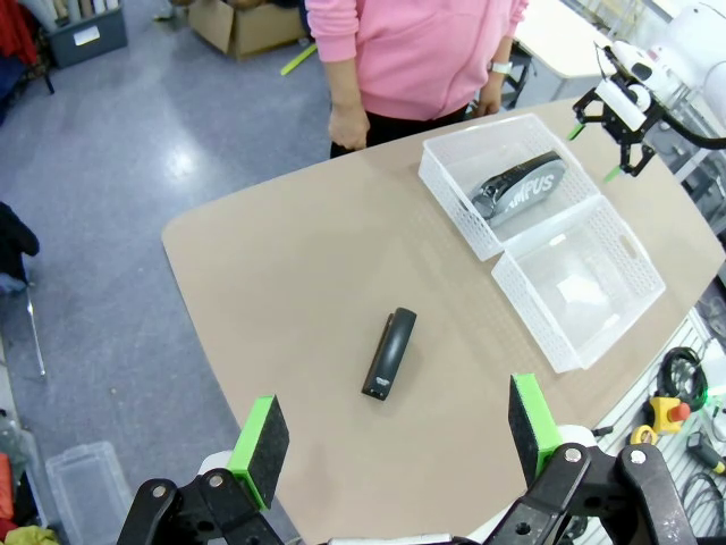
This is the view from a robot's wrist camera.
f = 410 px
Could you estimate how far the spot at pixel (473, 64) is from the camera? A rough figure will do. 77 cm
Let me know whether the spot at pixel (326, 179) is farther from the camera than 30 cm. yes
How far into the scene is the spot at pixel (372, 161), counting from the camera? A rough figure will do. 69 cm
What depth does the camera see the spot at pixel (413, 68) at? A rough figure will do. 74 cm
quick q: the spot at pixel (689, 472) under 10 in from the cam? no
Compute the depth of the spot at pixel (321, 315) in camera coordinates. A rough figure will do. 56 cm
